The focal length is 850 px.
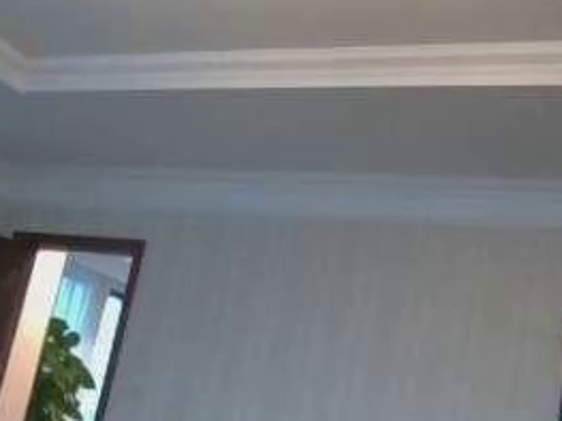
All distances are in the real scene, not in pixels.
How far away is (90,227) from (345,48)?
224.4 cm

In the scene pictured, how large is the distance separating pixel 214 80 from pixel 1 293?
2245 millimetres

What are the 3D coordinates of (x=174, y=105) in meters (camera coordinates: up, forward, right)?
(0.464, 3.953, -0.465)

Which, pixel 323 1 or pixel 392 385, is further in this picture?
pixel 392 385

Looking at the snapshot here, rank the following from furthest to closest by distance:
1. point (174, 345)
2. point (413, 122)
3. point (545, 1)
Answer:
point (174, 345) → point (413, 122) → point (545, 1)

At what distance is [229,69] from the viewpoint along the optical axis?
11.874 ft

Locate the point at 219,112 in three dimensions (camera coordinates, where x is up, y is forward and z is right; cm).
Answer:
(43.3, 389.4, -26.3)

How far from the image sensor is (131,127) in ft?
14.145

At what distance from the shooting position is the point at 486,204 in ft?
13.046

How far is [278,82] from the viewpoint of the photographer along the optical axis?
3502 millimetres

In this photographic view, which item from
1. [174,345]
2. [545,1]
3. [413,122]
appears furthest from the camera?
[174,345]

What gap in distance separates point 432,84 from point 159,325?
7.029 feet

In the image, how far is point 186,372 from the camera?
439.5 cm

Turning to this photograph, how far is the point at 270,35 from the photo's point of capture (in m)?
3.387

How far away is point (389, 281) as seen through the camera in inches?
160.07

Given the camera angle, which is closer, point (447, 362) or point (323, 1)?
point (323, 1)

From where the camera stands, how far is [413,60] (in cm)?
323.5

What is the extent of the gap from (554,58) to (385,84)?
0.652 metres

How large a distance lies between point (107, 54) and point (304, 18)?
3.524 ft

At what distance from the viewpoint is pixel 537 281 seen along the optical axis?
12.263 ft

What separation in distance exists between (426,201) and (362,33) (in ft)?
3.830

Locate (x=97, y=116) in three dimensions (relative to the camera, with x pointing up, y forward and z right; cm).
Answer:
(44.4, 428.5, -86.7)

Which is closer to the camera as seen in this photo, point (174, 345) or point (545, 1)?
point (545, 1)
